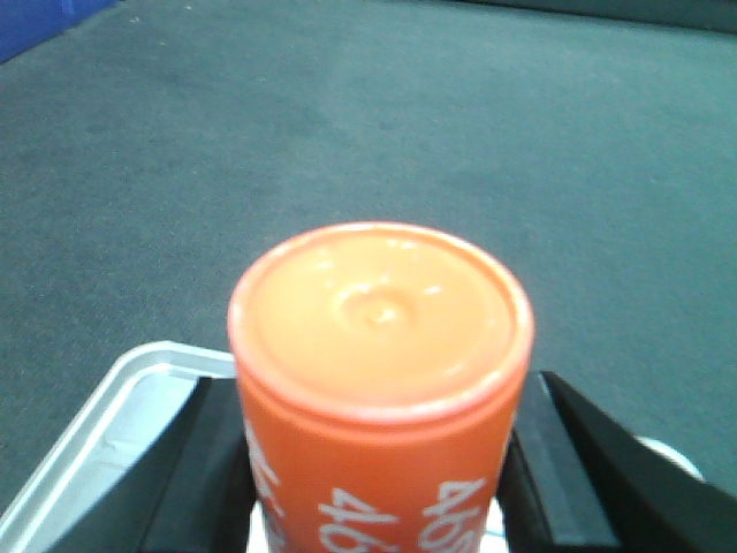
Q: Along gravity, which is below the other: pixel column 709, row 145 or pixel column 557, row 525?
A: pixel column 709, row 145
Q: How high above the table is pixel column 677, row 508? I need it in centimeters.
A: 13.3 centimeters
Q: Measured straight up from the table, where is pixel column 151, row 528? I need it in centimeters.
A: 12.4 centimeters
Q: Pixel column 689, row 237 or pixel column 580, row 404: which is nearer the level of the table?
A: pixel column 689, row 237
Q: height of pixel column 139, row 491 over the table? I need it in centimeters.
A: 12.1 centimeters
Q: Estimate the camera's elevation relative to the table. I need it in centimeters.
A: 19.5 centimeters
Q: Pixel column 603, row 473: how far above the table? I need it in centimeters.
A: 12.4 centimeters
